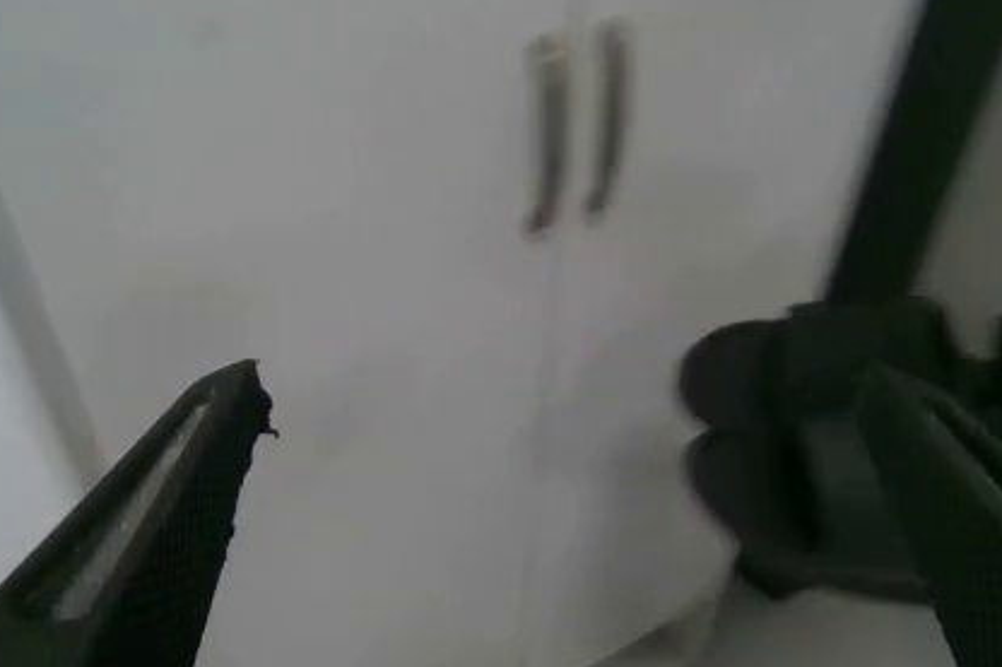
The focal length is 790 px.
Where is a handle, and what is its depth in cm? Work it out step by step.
Position in the image: (547, 49)
Edge pixels: (545, 230), (548, 37)
Size in pixels = √((548 − 545)² + (230 − 37)²) = 193 px
Real size ≈ 6.6 cm
Distance = focal length × real size / size in pixels = 790 × 6.6 / 193 = 27.0 cm
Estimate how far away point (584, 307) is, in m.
0.335
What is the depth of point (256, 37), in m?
0.205
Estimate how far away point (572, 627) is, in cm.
48.2
